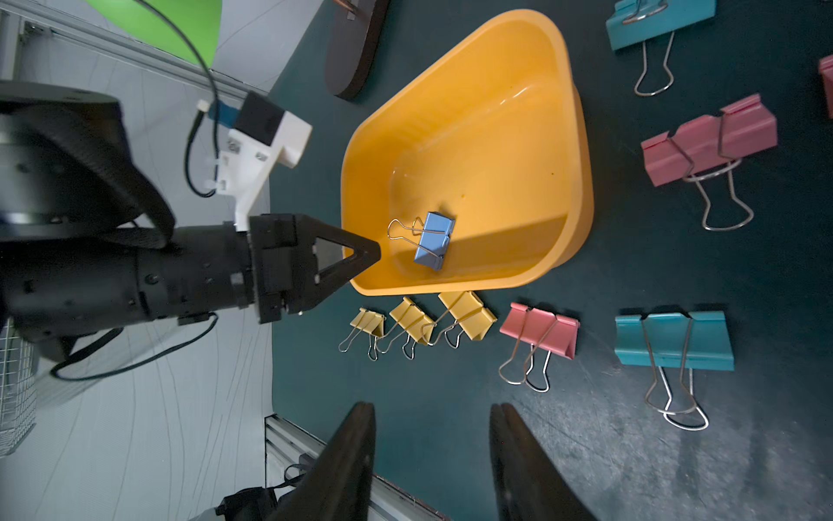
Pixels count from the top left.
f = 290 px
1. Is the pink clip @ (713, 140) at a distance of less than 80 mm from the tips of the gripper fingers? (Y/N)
N
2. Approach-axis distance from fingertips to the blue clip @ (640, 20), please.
15.9 cm
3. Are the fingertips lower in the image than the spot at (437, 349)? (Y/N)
Y
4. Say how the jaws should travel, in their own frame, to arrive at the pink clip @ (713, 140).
15.2 cm right, 6.9 cm up and 10.3 cm forward
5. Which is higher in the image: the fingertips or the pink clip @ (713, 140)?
the pink clip @ (713, 140)
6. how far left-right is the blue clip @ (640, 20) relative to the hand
13.1 cm right
